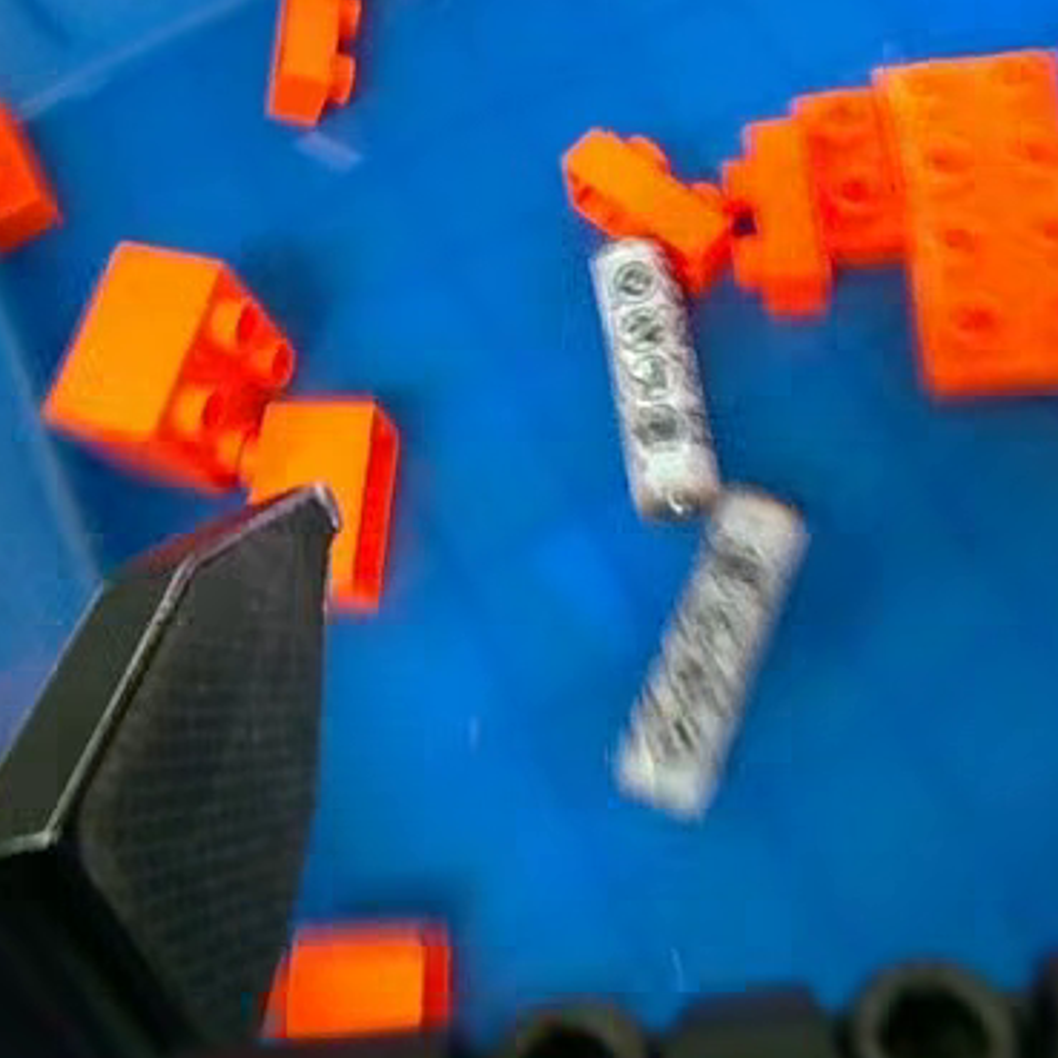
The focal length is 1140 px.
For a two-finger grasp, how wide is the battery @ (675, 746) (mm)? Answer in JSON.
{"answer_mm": 14}
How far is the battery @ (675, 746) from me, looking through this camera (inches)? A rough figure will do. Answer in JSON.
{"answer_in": 6}
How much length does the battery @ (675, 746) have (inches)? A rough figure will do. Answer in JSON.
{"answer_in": 2}
